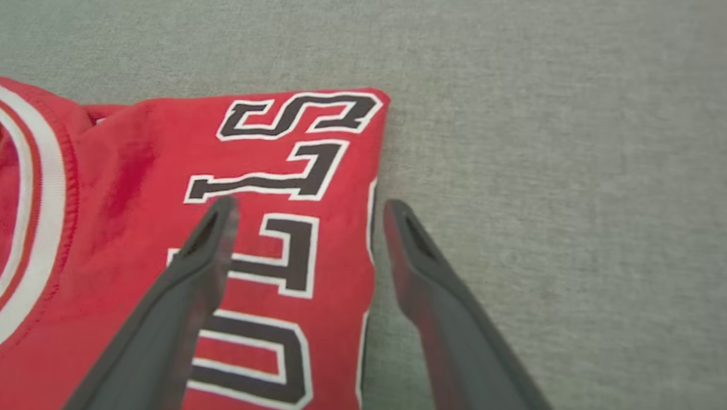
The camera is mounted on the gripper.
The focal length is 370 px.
Find the depth of the surface at (254, 246). Measure in millimeters. Leave out the unit.
Answer:
121
depth from camera for the garment near (135, 185)
Measure in millimeters. Leave out the unit.
Answer:
142
Does the surface at (569, 316) sit beyond the 200mm mark from the camera? Reply YES or NO.
Answer:
NO
Depth reading at the surface at (405, 1)? Measure in millimeters. Leave out the unit.
Answer:
201
ok so the surface at (64, 214) and the surface at (547, 10), which one is further away from the camera in this shot
Answer:
surface at (547, 10)
Report the point-to-point distance between the garment near (135, 185) and the surface at (547, 10). Measure in millimeters. Leave out the unit.
Answer:
210
Give me the direct distance from the surface at (28, 127) to the surface at (569, 316). Measure in millimeters. Leave out the unit.
Answer:
226
Estimate depth: the surface at (28, 127). Measure in millimeters. Leave out the unit.
Answer:
137
